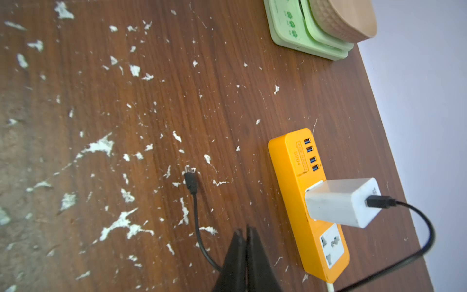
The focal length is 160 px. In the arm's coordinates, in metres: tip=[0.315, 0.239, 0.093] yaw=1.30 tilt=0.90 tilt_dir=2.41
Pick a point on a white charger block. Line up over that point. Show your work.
White charger block: pixel (336, 198)
Where the gripper would land: (205, 225)
Offset right in the image ≈ 0.099 m
Offset up in the image ≈ 0.024 m
Image right, in the arm's axes = (cos(yaw), sin(yaw)) = (cos(1.30), sin(1.30)) = (0.267, 0.964)
Image up, in the arm's axes = (-sin(yaw), cos(yaw)) = (-0.964, 0.267)
Move = offset right × image right + offset up × image up = 0.099 × (0.267, 0.964) + 0.024 × (-0.964, 0.267) = (0.003, 0.102) m
Target = tip + move = (0.315, 0.239) + (0.003, 0.102) = (0.318, 0.341) m
Distance to move = √(0.003² + 0.102²) = 0.102 m
Lined up before moving (within 0.02 m)? 0.102 ≥ 0.02, so no
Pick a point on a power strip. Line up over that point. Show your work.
Power strip: pixel (320, 239)
Where the gripper would land: (205, 225)
Offset right in the image ≈ 0.118 m
Offset up in the image ≈ -0.015 m
Image right, in the arm's axes = (cos(yaw), sin(yaw)) = (cos(1.30), sin(1.30)) = (0.267, 0.964)
Image up, in the arm's axes = (-sin(yaw), cos(yaw)) = (-0.964, 0.267)
Move = offset right × image right + offset up × image up = 0.118 × (0.267, 0.964) + (-0.015) × (-0.964, 0.267) = (0.046, 0.110) m
Target = tip + move = (0.315, 0.239) + (0.046, 0.110) = (0.361, 0.349) m
Distance to move = √(0.046² + 0.110²) = 0.119 m
Lined up before moving (within 0.02 m)? 0.119 ≥ 0.02, so no
